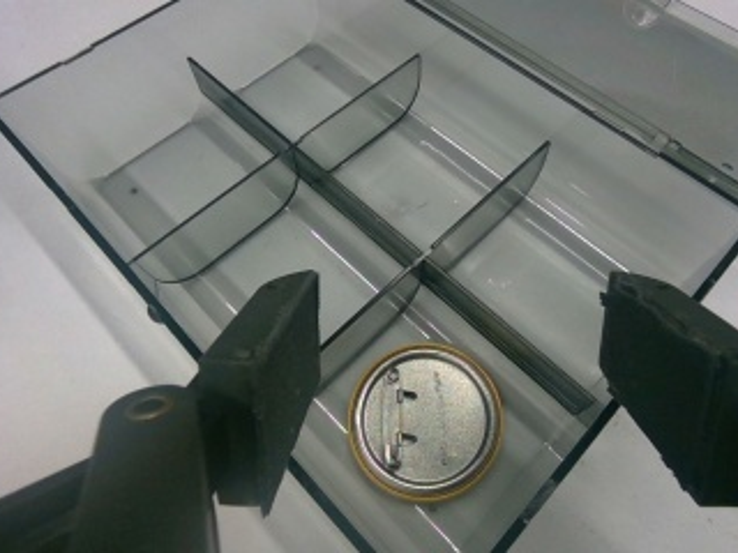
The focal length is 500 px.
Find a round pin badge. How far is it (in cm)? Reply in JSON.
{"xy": [425, 420], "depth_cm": 14.1}
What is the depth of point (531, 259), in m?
0.17
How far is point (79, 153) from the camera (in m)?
0.19
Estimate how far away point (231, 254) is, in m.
0.17
